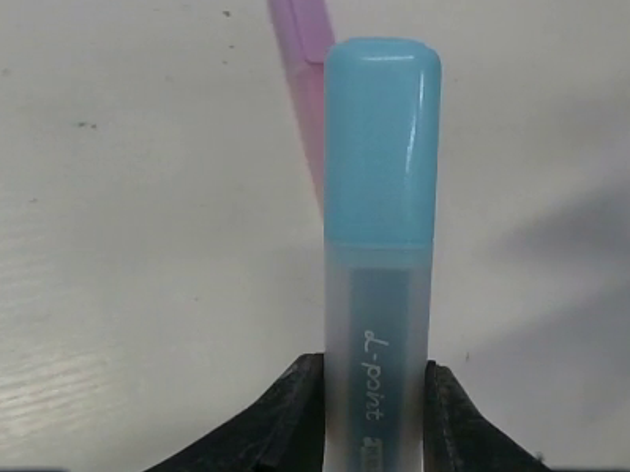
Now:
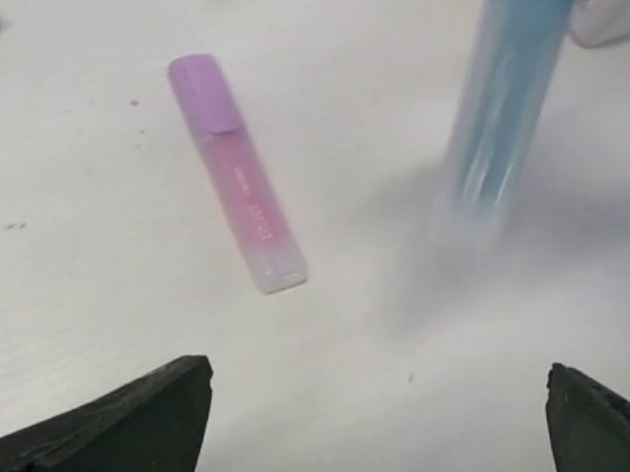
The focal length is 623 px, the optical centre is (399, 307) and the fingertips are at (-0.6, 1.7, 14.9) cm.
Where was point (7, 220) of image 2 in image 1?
[78, 117]
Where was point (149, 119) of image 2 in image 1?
[240, 33]
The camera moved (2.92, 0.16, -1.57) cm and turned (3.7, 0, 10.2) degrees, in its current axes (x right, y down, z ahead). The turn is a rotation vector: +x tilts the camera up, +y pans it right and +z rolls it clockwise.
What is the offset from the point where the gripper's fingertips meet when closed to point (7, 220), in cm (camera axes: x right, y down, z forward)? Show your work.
In image 1: (78, 117)
Lens distortion: small
Without the rotation = (78, 117) rotated by (-3.7, 0, -10.2) degrees = (58, 218)
Disparity in x = 58 − 7 = 51 px
Pixels from centre = 58 − 399 = -341 px
Depth = (focal length × move right − pixels from centre × move ahead) ÷ disparity = (623 × 2.92 − (-341) × (-1.57)) ÷ 51 = (1819.16 − 535.37) ÷ 51 = 1283.79 ÷ 51 = 25.2 cm
Right of the camera ≈ -16.1 cm
Down from the camera ≈ -3.6 cm
Offset = (right, down, depth) − fingertips = (-16.1, -3.6, 25.2) − (-0.6, 1.7, 14.9) = (-15.5, -5.3, 10.3) cm
Is that point where the fingertips would close? no
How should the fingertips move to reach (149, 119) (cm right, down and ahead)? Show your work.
In image 1: (240, 33)
Lens distortion: small
Without the rotation = (240, 33) rotated by (-3.7, 0, -10.2) degrees = (202, 111)
Disparity in x = 202 − 149 = 53 px
Pixels from centre = 202 − 399 = -197 px
Depth = (focal length × move right − pixels from centre × move ahead) ÷ disparity = (623 × 2.92 − (-197) × (-1.57)) ÷ 53 = (1819.16 − 309.29) ÷ 53 = 1509.87 ÷ 53 = 28.5 cm
Right of the camera ≈ -11.6 cm
Down from the camera ≈ -8.7 cm
Offset = (right, down, depth) − fingertips = (-11.6, -8.7, 28.5) − (-0.6, 1.7, 14.9) = (-11.0, -10.4, 13.6) cm
Is that point where the fingertips would close? no
